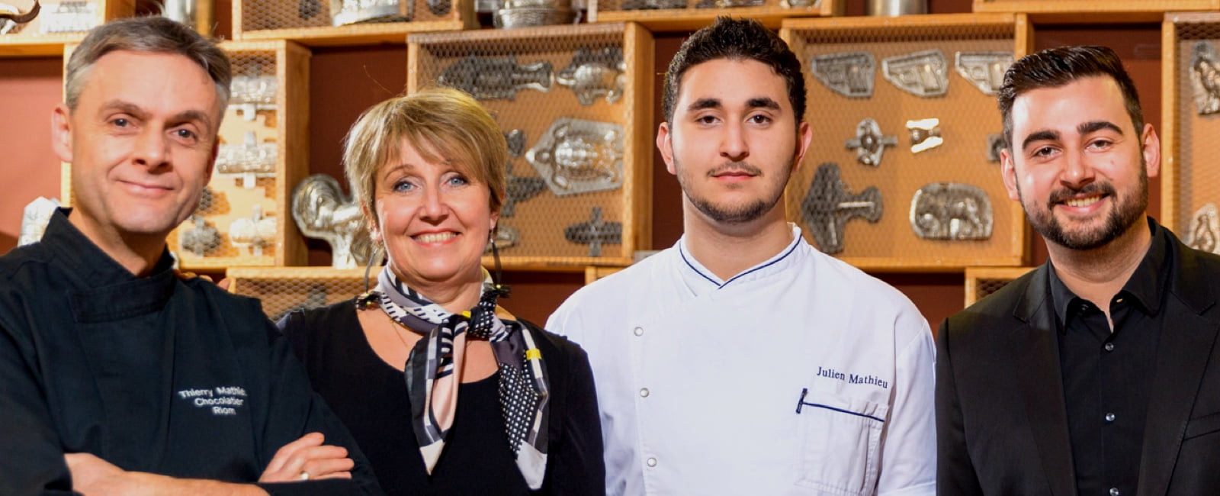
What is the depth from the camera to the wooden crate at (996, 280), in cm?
345.7
